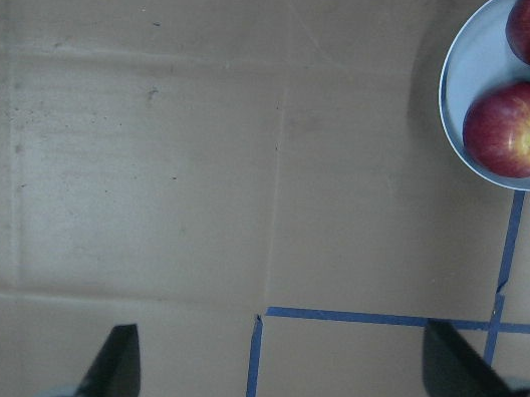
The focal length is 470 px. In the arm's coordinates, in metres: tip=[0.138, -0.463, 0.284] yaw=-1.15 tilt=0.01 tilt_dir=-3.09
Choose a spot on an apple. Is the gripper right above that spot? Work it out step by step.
Apple: pixel (513, 125)
Spot straight below the gripper: (260, 193)
Offset right in the picture ≈ 0.196 m
Offset up in the picture ≈ 0.061 m
Picture right, in the arm's axes = (cos(yaw), sin(yaw)) = (cos(-1.15), sin(-1.15)) = (0.408, -0.913)
Picture up, in the arm's axes = (-sin(yaw), cos(yaw)) = (0.913, 0.408)
Move = offset right · picture right + offset up · picture up = 0.196 · (0.408, -0.913) + 0.061 · (0.913, 0.408) = (0.136, -0.154) m
New position = tip + move = (0.138, -0.463) + (0.136, -0.154) = (0.274, -0.617) m
Distance to move = √(0.136² + (-0.154)²) = 0.205 m
Lined up (within 0.02 m)? 0.205 ≥ 0.02, so no
